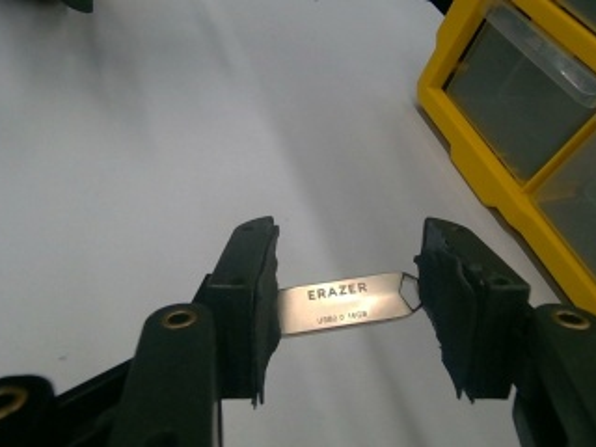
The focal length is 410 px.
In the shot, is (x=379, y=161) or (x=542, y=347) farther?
(x=379, y=161)

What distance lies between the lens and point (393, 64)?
1.304 feet

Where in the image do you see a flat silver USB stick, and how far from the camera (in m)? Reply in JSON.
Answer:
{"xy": [343, 302], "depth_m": 0.085}

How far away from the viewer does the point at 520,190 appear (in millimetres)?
276

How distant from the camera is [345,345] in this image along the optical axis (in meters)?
0.198

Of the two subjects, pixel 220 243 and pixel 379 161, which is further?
pixel 379 161

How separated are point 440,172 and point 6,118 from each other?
0.928 feet

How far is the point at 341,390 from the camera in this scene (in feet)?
0.604

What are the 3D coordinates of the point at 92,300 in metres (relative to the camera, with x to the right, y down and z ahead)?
(-0.089, 0.034, 0.180)

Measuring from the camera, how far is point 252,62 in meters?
0.329

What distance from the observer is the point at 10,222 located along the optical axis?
7.54 inches

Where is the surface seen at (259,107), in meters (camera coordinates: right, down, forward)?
(-0.027, -0.085, 0.297)

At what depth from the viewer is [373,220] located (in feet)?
0.841

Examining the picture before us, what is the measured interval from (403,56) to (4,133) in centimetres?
35.1

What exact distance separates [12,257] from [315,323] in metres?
0.163

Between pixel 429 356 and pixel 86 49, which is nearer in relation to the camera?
pixel 429 356

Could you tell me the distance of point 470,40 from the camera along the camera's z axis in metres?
0.303
